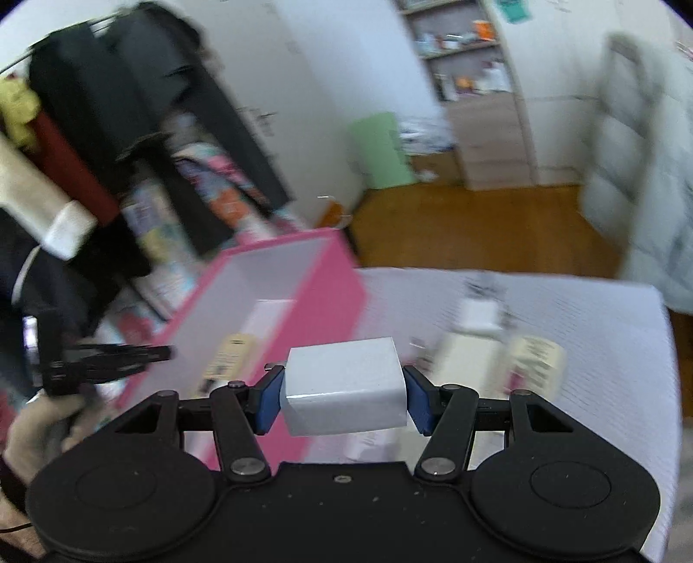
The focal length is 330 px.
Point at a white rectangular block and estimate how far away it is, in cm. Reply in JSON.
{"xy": [344, 386], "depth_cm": 12.2}
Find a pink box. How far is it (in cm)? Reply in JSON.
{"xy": [334, 286], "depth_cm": 35.5}
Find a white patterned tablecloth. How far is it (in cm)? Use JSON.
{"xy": [607, 338], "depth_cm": 23.0}
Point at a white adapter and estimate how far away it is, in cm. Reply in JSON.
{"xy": [479, 314], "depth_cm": 29.6}
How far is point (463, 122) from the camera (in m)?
1.601
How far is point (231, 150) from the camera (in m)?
0.954
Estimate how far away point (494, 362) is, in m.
0.254
